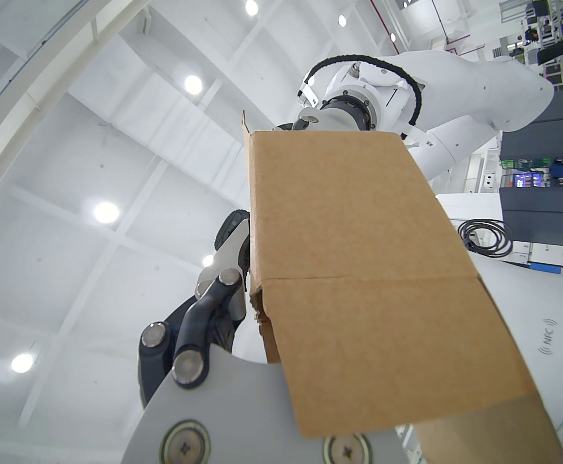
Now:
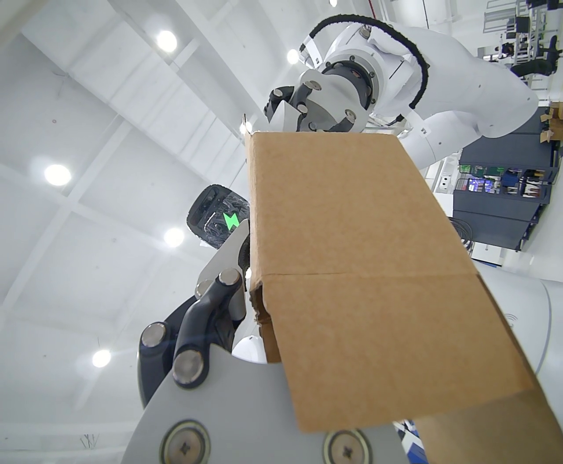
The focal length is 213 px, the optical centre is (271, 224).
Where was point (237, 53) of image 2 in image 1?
[256, 85]
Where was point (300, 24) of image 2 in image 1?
[312, 50]
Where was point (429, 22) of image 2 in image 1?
[443, 22]
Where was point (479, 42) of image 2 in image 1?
[500, 32]
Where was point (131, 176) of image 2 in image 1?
[169, 208]
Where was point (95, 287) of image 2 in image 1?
[141, 313]
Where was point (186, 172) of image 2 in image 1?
[218, 199]
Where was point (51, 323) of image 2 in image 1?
[101, 349]
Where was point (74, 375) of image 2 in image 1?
[122, 400]
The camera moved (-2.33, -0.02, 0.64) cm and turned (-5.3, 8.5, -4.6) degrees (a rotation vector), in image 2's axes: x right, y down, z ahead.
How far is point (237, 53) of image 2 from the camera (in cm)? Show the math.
Match in image 1: (256, 85)
Lens distortion: too large to triangulate
Depth by eye ≈ 363.7 cm
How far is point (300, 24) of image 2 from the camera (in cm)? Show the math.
Match in image 1: (312, 50)
Lens distortion: too large to triangulate
Depth by eye ≈ 422.2 cm
